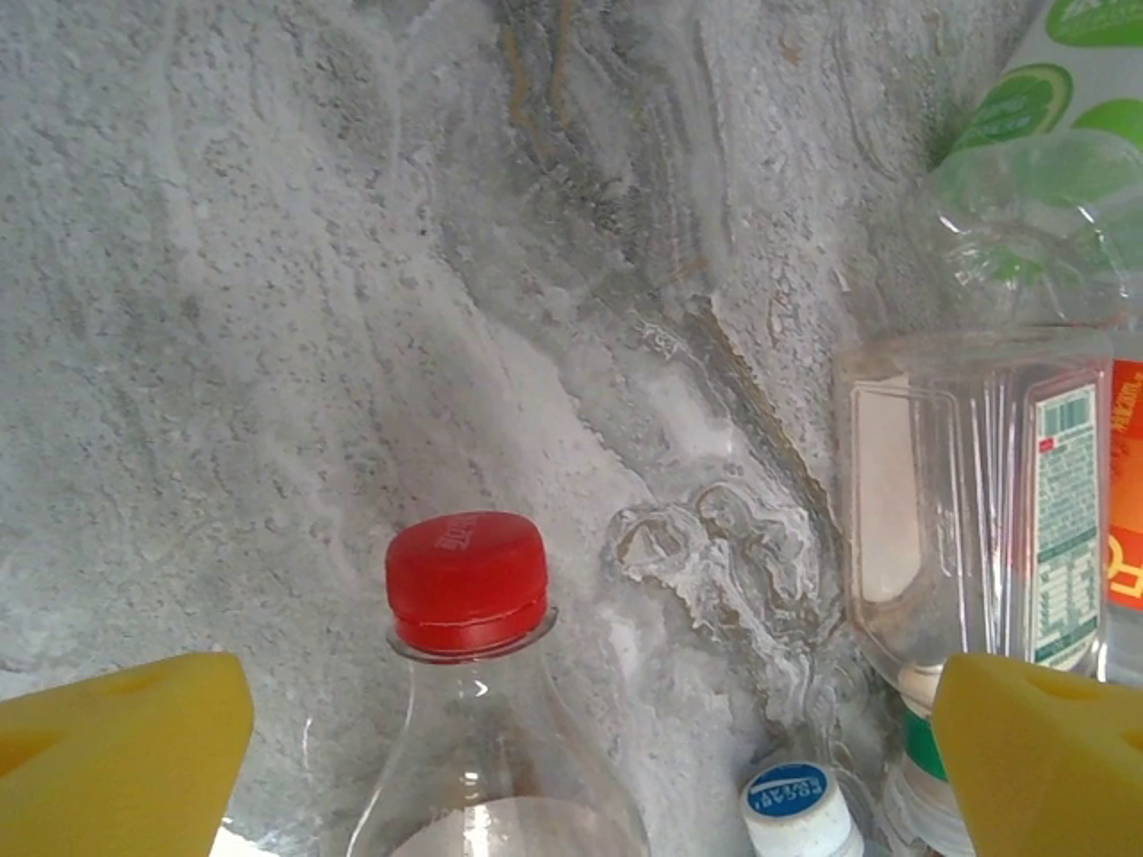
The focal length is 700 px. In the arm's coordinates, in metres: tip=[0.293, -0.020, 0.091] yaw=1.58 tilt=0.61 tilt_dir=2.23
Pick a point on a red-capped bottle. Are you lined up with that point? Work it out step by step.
Red-capped bottle: at (467, 579)
Going straight down, the gripper lands at: (496, 614)
Error right in the image ≈ -0.005 m
Error up in the image ≈ 0.006 m
Image right, in the arm's axes = (cos(yaw), sin(yaw)) = (cos(1.58), sin(1.58)) = (-0.009, 1.000)
Image up, in the arm's axes = (-sin(yaw), cos(yaw)) = (-1.000, -0.009)
Move = error right × image right + error up × image up = -0.005 × (-0.009, 1.000) + 0.006 × (-1.000, -0.009) = (-0.006, -0.005) m
Goal = tip + move = (0.293, -0.020) + (-0.006, -0.005) = (0.287, -0.025) m
Distance to move = √((-0.006)² + (-0.005)²) = 0.008 m
Lined up (within 0.02 m)? 0.008 < 0.02, so yes
